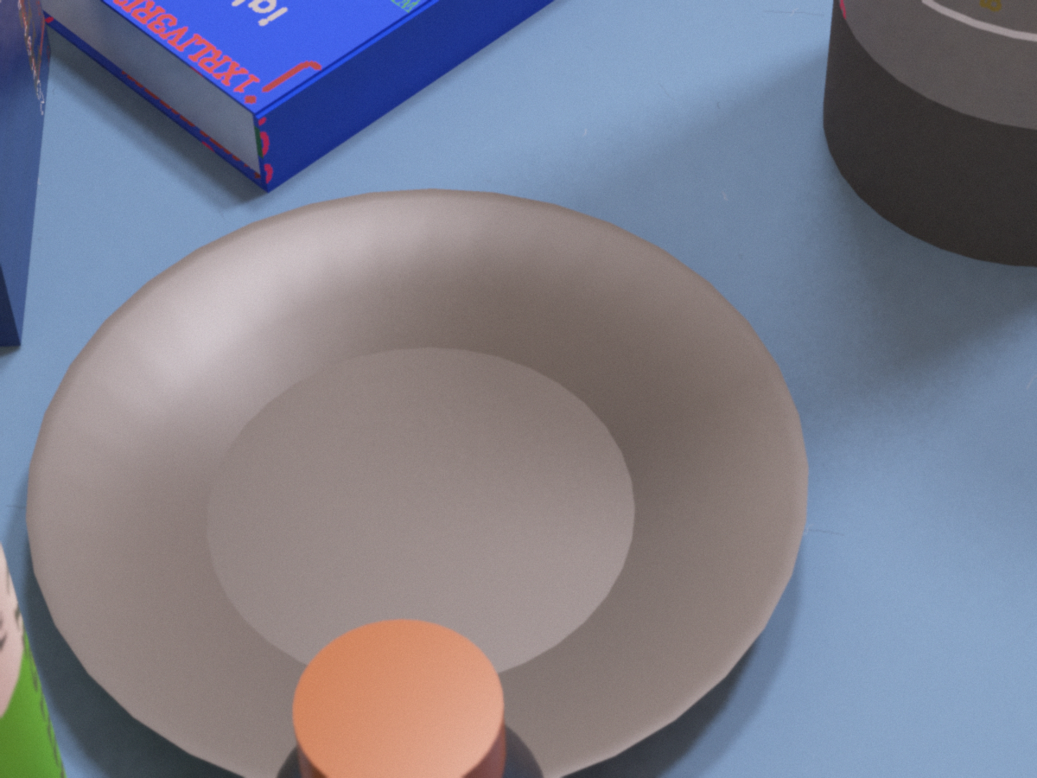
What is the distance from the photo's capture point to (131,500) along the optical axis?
0.501m

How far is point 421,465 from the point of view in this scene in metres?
0.514

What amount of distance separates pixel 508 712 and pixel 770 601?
0.171 ft

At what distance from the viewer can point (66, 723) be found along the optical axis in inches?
18.93

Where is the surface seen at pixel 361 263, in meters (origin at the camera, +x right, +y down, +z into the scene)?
(-0.032, -0.026, 0.538)

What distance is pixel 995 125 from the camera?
1.716 ft

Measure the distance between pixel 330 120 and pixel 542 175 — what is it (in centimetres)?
4.8

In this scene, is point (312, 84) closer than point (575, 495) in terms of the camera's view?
No

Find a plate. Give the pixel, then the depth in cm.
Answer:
(418, 472), 51.3 cm

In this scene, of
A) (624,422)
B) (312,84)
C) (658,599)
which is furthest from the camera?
(312,84)

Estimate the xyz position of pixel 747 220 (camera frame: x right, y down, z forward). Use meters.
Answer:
(0.049, -0.036, 0.561)

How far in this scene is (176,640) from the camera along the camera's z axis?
18.84 inches

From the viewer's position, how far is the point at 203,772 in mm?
474

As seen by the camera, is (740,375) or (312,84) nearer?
(740,375)

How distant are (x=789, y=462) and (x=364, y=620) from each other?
0.283 ft

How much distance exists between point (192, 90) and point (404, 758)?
0.246 meters

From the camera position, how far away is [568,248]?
0.536 m

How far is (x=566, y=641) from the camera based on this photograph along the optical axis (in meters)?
0.485
